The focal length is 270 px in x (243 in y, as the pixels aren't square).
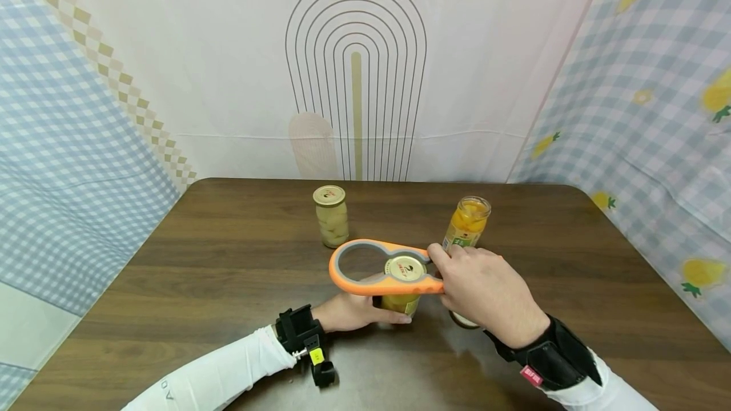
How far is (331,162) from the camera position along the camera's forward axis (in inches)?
26.25

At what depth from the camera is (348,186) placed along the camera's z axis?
2.314 feet

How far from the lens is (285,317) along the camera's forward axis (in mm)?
369

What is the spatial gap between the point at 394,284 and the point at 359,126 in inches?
15.37

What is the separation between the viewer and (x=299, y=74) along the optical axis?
1.623ft

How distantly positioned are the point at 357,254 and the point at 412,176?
28.4cm

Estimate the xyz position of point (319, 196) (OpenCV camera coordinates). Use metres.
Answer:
(-0.075, -0.017, 0.462)

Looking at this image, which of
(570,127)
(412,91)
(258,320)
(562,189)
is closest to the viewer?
(258,320)

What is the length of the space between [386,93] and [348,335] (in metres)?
0.48

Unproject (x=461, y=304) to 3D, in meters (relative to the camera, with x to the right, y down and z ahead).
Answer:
(0.111, 0.124, 0.308)

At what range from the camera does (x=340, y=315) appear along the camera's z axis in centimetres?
37.9

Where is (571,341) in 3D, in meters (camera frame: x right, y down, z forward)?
(0.202, 0.146, 0.264)

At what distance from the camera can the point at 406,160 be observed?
65.6cm

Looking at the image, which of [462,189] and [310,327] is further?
[462,189]

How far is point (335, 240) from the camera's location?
21.06 inches

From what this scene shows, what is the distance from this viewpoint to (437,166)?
2.265 ft

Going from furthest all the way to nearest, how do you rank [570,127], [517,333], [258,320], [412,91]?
[570,127] → [412,91] → [258,320] → [517,333]

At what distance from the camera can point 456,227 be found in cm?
47.1

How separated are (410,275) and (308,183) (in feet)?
1.47

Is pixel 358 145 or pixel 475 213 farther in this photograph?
pixel 358 145

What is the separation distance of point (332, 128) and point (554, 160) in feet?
1.85

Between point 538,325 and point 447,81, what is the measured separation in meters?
0.46

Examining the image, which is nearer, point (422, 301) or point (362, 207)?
point (422, 301)
